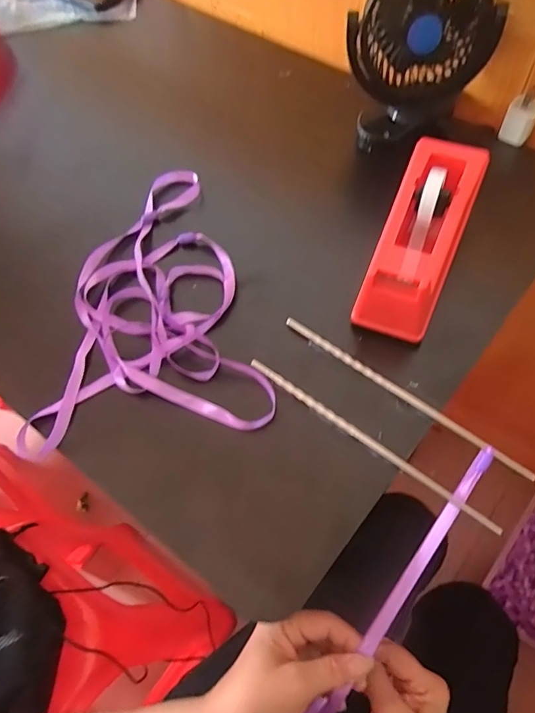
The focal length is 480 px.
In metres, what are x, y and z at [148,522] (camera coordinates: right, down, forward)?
(-0.086, 0.121, 0.337)

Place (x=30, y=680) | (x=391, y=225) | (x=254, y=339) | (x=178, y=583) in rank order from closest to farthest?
(x=391, y=225) → (x=254, y=339) → (x=30, y=680) → (x=178, y=583)

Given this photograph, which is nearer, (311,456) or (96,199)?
(311,456)

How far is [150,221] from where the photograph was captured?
493mm

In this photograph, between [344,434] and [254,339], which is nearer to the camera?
[344,434]

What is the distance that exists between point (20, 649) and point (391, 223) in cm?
61.3

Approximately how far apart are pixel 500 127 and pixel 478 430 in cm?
58.4

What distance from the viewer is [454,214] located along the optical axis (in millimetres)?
379

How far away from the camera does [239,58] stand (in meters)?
0.620

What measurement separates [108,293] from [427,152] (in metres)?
0.300

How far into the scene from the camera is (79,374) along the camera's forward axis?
1.373 ft

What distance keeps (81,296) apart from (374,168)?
319 mm

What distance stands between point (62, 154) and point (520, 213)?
469 mm

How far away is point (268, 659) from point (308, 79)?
0.607 meters

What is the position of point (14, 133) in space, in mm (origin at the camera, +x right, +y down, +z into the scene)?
(-287, -248, 584)

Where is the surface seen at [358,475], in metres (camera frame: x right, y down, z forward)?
(0.068, 0.090, 0.348)

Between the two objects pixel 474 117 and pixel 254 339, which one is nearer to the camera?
pixel 254 339

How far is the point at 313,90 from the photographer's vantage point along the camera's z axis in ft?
1.967

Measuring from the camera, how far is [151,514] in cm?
34.1

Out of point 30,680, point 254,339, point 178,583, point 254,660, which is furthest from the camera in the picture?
point 178,583

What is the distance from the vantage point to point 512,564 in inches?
36.11

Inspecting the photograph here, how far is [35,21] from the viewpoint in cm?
69.1

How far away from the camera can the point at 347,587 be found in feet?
1.870
